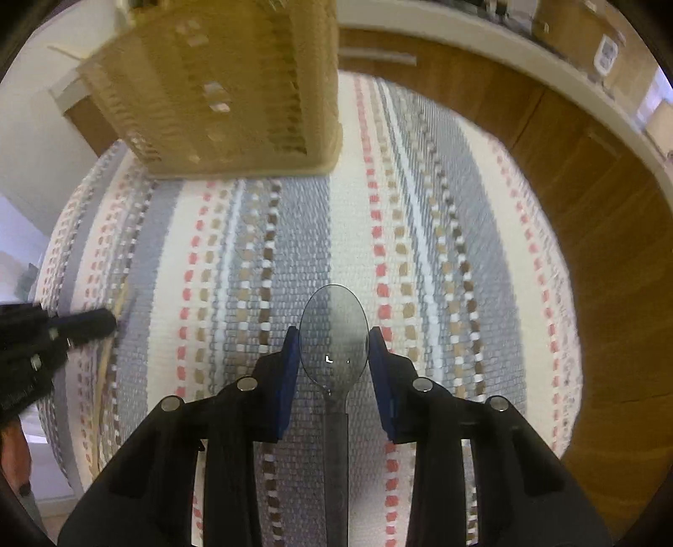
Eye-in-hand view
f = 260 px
[INFO] Distance (the spoon at 335,333, the basket at 236,88): 6 inches.
[INFO] pixel 192,369 → pixel 353,354 length: 4 inches.
[INFO] farther one between pixel 361,78 and pixel 304,250: Pixel 361,78.
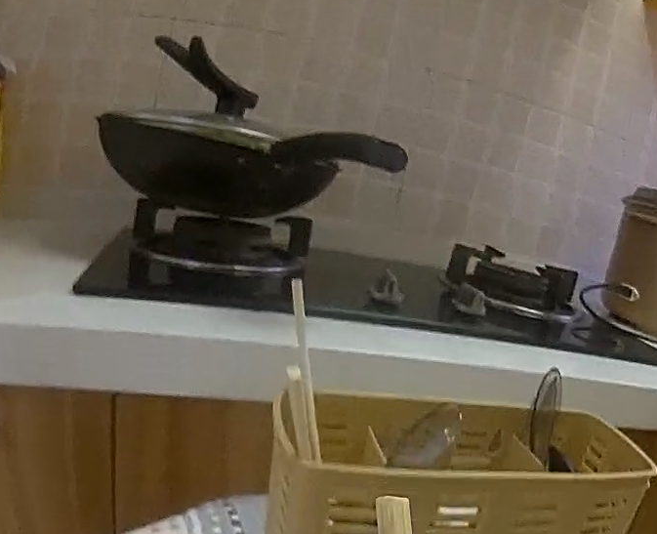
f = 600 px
[INFO] Distance (pixel 249,162, pixel 235,283): 5 inches.
[INFO] pixel 263,215 → pixel 141,179 length: 6 inches.
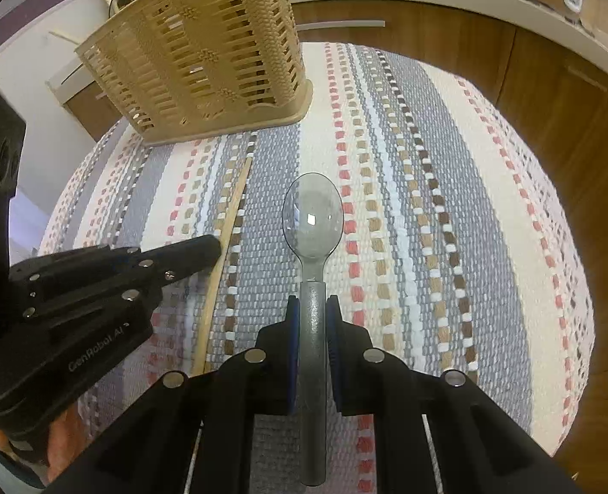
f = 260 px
[INFO] Distance (the striped woven mat at 464,220, the tan slotted utensil basket at 211,61): 8 inches.
[INFO] pixel 252,287 → the wooden chopstick at 234,216 length: 2 inches.
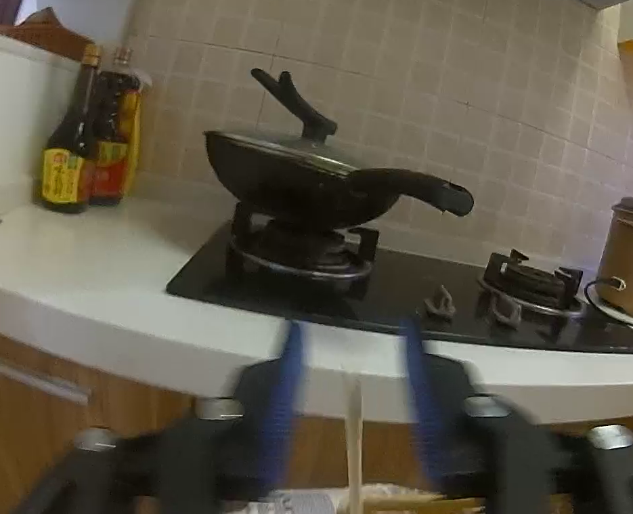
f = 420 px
[INFO] Distance (the lidded wok at 302,179, pixel 284,83): 5 inches.
[INFO] pixel 420,206 → the white counter at 85,280 length: 29 inches.
